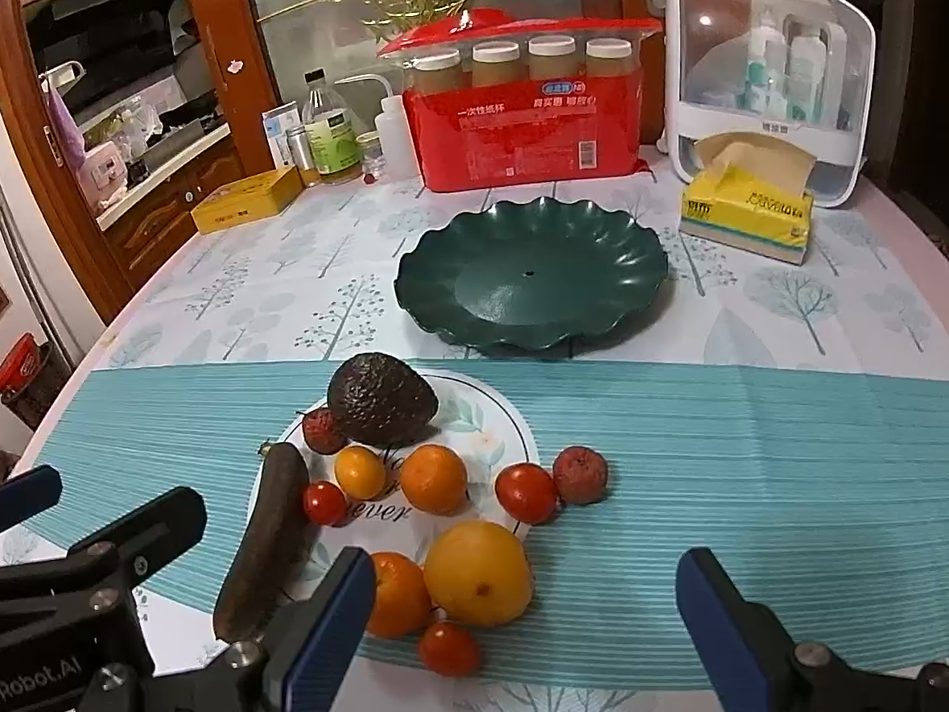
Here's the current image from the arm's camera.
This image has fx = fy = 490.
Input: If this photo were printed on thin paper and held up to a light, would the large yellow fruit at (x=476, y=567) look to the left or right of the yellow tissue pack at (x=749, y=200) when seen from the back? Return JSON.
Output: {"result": "right"}
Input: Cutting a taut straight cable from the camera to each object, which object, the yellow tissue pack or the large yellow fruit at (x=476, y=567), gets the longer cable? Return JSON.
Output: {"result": "the yellow tissue pack"}
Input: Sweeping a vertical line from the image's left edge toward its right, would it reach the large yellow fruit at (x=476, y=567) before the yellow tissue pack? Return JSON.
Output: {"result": "yes"}
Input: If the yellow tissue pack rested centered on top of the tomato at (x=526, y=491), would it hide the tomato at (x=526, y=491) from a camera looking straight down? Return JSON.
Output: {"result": "yes"}
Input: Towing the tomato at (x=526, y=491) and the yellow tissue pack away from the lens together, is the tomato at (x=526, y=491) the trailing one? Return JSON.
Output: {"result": "yes"}
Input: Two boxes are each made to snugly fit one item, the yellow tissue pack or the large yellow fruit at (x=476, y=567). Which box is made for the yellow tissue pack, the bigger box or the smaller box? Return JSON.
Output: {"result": "the bigger box"}
